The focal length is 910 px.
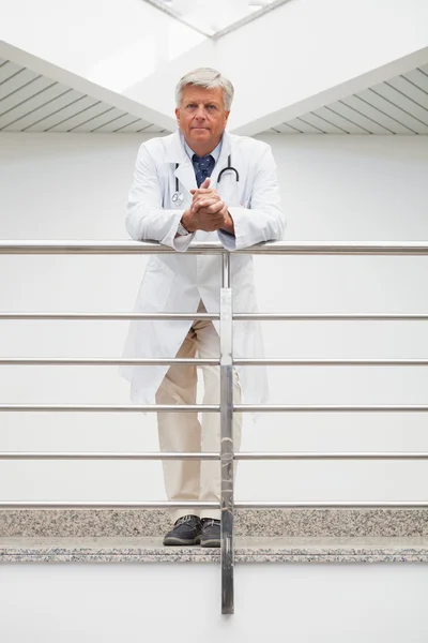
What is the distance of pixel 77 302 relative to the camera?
177 inches

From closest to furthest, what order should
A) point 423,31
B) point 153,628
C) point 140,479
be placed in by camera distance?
point 153,628 < point 423,31 < point 140,479

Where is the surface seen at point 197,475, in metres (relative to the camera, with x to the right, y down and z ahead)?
(-0.04, 0.41, 2.45)

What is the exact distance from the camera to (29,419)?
172 inches

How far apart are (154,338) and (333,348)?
2.12 metres

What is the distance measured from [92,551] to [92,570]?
49 mm

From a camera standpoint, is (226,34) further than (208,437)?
Yes

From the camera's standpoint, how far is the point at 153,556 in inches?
84.9

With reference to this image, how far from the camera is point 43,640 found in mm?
2145

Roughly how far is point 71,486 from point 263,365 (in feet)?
7.21

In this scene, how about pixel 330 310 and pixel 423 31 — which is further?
pixel 330 310

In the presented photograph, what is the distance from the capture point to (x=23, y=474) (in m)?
4.30

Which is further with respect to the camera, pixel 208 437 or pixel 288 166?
pixel 288 166

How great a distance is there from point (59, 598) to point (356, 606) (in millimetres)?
709

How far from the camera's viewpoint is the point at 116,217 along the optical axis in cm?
458

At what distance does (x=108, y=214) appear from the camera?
4578 millimetres

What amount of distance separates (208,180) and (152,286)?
1.14 feet

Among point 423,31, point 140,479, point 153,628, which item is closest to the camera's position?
point 153,628

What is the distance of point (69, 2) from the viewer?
3.85m

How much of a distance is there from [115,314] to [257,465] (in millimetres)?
2239

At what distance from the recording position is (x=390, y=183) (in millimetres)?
4586

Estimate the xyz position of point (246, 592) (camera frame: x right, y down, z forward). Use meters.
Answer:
(0.08, 0.64, 2.16)

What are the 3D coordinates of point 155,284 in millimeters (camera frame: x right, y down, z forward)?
(-161, -102, 2502)
